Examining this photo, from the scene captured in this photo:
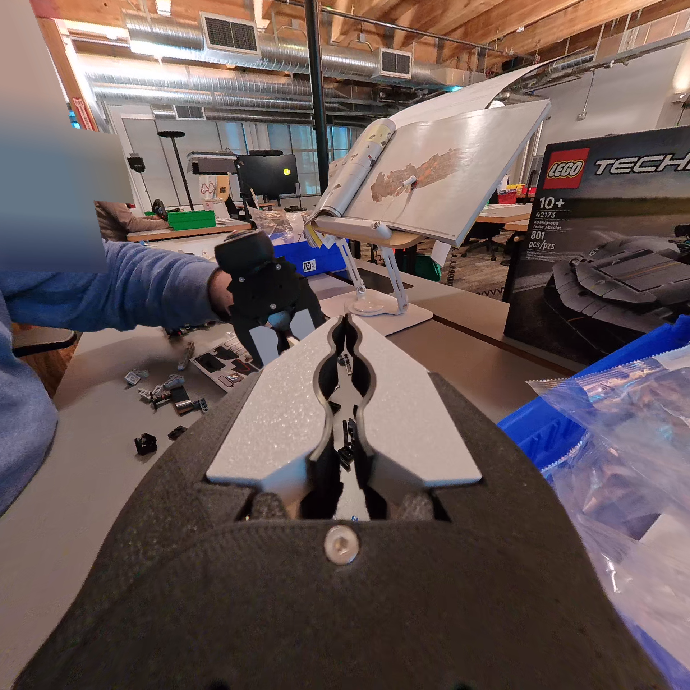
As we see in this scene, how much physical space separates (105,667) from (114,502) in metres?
0.289

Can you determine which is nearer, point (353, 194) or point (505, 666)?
point (505, 666)

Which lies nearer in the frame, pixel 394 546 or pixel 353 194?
pixel 394 546

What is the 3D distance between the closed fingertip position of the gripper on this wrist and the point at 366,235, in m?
0.343

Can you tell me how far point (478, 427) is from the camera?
7.6 centimetres

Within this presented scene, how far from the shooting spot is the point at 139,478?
0.893 feet

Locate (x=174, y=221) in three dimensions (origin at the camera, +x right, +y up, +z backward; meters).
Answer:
(-1.122, 0.814, -1.909)

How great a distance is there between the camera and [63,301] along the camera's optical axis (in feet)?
1.290

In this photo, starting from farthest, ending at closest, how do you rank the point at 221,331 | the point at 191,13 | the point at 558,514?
the point at 191,13 > the point at 221,331 > the point at 558,514

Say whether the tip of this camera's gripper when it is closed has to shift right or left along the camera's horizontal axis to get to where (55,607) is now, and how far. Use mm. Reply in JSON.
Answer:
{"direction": "left", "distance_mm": 189}

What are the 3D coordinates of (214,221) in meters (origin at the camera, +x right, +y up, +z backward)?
(-0.902, 0.855, -1.999)

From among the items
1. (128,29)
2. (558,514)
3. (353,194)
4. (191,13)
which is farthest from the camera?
(191,13)

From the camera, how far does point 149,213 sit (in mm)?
2225

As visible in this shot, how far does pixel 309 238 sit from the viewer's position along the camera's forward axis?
0.681 meters

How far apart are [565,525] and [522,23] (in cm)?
729.1

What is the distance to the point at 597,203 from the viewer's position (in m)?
0.329

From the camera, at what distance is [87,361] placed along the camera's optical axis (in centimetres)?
47.6

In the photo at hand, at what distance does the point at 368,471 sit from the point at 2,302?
48.3cm

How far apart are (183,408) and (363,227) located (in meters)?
0.352

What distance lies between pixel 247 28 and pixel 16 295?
5.307m

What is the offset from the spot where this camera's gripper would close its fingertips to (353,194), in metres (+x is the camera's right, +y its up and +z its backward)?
(0.014, 0.253, -0.362)

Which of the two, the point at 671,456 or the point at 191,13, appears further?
the point at 191,13

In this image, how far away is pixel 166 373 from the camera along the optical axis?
434 millimetres

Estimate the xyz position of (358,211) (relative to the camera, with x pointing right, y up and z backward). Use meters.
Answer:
(0.023, 0.225, -0.490)

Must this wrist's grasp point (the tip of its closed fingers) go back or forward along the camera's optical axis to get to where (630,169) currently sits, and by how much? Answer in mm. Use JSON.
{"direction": "forward", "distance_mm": 146}

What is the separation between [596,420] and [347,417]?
0.715 ft

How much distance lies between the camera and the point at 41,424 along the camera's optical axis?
1.016 ft
